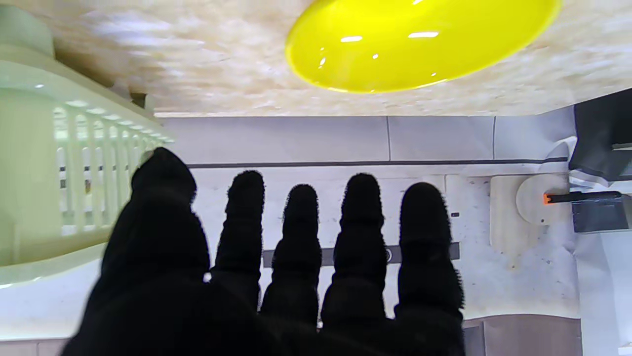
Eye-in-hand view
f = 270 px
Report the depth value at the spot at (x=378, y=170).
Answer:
54.5 cm
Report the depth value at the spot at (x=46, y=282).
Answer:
50.4 cm
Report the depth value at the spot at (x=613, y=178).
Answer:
102.7 cm
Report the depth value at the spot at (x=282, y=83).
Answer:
34.2 cm
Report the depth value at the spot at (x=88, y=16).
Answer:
20.5 cm
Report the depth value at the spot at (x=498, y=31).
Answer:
15.9 cm
